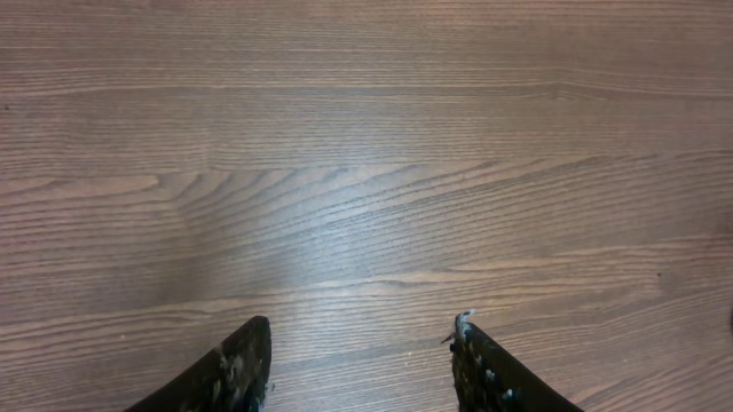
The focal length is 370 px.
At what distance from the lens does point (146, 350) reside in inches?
13.08

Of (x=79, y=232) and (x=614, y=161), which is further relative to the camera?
(x=614, y=161)

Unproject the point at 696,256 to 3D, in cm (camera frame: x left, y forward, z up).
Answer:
(-46.2, 51.7, -7.0)

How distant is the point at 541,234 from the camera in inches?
17.95

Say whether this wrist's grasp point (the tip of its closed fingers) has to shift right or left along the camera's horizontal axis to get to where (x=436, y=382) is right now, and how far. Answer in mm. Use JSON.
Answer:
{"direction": "right", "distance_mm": 74}

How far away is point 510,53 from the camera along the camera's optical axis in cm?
48.4

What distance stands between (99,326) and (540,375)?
18.07 inches

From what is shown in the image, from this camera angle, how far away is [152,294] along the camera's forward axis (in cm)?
34.0

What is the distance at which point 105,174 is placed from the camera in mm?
344

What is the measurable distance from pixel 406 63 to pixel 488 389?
426 mm

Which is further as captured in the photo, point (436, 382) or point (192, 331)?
point (436, 382)

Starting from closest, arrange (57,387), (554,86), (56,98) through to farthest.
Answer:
(57,387)
(56,98)
(554,86)

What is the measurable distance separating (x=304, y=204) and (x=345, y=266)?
7.7cm

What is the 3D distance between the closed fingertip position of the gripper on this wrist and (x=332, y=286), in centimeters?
29.4

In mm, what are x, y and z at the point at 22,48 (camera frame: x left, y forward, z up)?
(321, 342, 147)

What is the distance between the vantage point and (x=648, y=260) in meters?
0.494

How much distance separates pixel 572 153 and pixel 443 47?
218 millimetres

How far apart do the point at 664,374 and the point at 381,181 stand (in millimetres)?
445

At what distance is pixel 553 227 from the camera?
1.516ft

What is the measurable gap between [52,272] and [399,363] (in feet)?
1.096

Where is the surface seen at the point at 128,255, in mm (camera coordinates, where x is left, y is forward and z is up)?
(221, 339, -45)

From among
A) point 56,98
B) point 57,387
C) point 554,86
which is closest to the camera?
point 57,387

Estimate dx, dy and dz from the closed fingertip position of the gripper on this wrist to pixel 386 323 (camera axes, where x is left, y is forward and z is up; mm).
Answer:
(-20, 297, -89)

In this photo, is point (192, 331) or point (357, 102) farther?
point (357, 102)

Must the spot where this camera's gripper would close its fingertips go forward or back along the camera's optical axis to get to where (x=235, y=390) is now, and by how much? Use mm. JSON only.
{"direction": "back", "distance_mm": 24}

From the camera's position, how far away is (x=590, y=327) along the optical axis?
1.493ft

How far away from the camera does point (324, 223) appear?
0.390m
